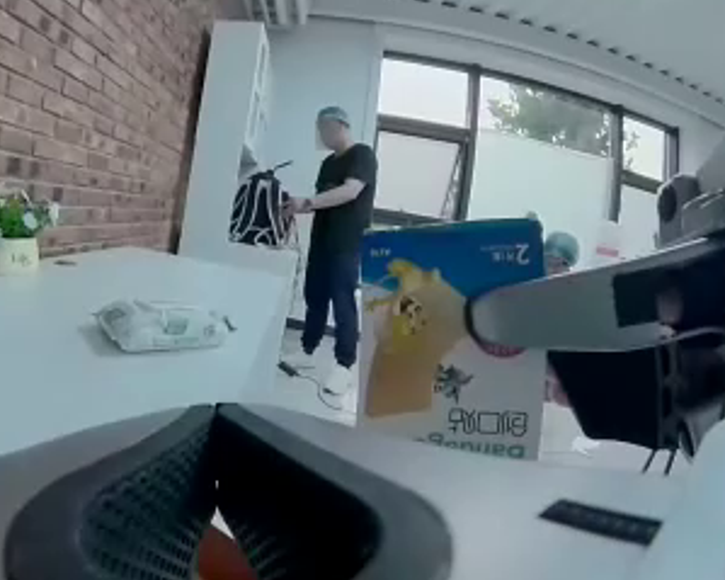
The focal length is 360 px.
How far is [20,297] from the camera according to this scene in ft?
1.378

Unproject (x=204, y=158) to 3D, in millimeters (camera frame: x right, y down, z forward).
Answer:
(-726, -636, 1575)

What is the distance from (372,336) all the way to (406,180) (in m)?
3.355

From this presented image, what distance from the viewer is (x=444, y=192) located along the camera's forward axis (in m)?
3.484

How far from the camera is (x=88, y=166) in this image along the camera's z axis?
791mm

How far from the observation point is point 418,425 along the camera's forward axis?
19.2 centimetres

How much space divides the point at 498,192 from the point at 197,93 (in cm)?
292.2

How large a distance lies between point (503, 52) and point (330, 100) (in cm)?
174.4

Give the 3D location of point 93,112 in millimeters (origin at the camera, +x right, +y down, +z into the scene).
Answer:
(-722, -503, 752)

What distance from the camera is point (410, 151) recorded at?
10.937ft

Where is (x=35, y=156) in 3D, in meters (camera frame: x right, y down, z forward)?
(-0.720, -0.299, 0.562)

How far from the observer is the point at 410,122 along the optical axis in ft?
10.694

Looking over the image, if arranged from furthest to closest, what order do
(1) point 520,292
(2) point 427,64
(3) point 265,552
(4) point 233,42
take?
(2) point 427,64, (4) point 233,42, (1) point 520,292, (3) point 265,552

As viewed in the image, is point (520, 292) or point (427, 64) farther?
point (427, 64)

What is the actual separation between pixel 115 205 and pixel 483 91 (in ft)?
11.592

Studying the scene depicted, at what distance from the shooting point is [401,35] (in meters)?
2.889

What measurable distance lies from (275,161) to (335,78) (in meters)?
0.878

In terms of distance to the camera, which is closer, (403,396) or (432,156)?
(403,396)

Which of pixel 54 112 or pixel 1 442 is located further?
pixel 54 112

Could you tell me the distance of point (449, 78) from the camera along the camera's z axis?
129.69 inches

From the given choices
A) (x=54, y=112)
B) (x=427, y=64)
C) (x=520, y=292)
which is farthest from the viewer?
(x=427, y=64)

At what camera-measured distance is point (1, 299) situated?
0.384 m

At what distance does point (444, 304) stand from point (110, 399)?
31.9cm
